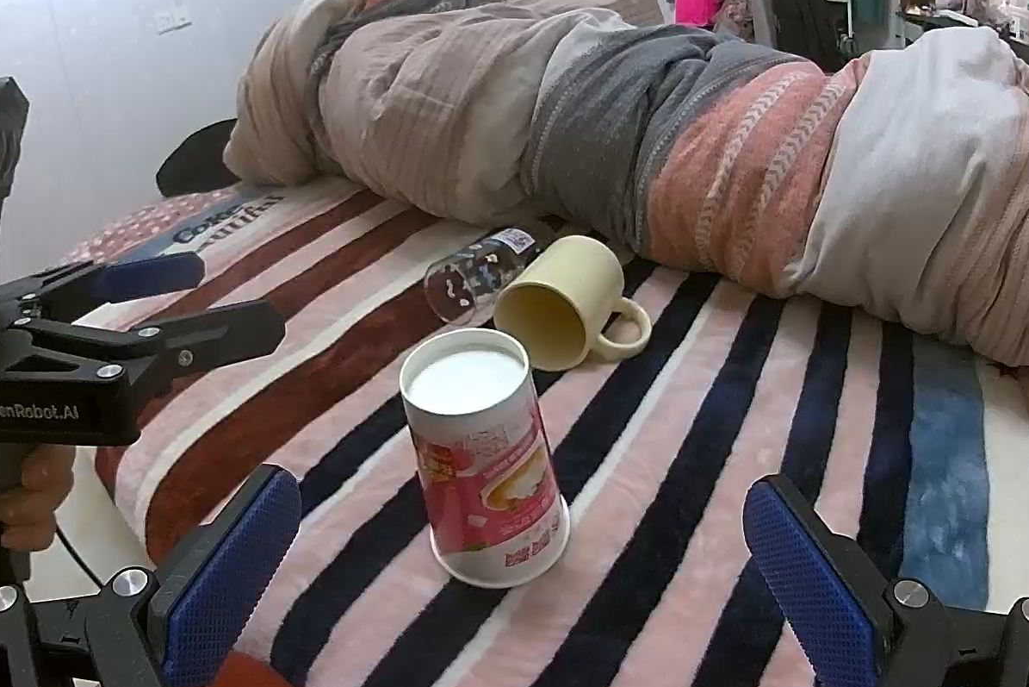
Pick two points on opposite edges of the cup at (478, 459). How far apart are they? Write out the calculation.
Actual span: about 5.9 cm
Opposite edges: (419, 471), (549, 445)
Span in pixels = sqrt((549 - 419)^2 + (471 - 445)^2) = 133 px
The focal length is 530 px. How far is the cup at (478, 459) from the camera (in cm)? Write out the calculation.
Distance from the camera = focal length * actual span / span in pixels = 530 * 5.9 / 133 = 23.5 cm
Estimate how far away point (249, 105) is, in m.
0.722
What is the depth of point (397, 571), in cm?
27.2
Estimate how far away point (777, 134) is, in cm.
35.8
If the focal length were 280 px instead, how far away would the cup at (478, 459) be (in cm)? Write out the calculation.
Distance from the camera = focal length * actual span / span in pixels = 280 * 5.9 / 133 = 12.4 cm
